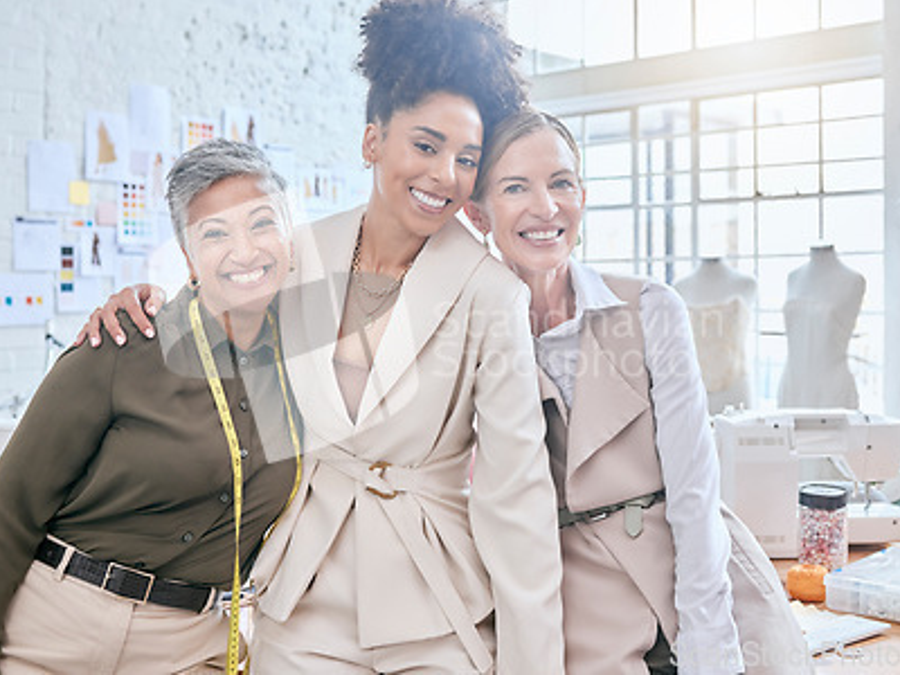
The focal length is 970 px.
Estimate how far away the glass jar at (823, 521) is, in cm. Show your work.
Edges: (829, 483), (828, 571)
Real span ≈ 19.9 cm
Apparent span = √((829 − 828)² + (571 − 483)²) = 88 px
Depth = focal length × real span ÷ apparent span = 970 × 19.9 ÷ 88 = 219.4 cm
